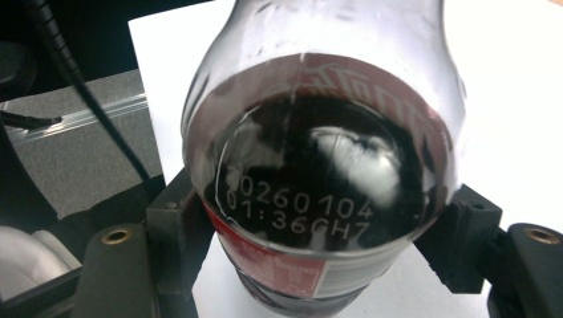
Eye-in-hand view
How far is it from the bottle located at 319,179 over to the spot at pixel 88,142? around 1298mm
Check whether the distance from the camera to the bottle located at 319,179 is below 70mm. yes
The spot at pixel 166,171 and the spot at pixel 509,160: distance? around 267mm
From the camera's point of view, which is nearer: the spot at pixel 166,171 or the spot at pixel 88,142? the spot at pixel 166,171
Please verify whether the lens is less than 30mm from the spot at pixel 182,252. no
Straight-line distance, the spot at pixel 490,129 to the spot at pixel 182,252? around 264mm
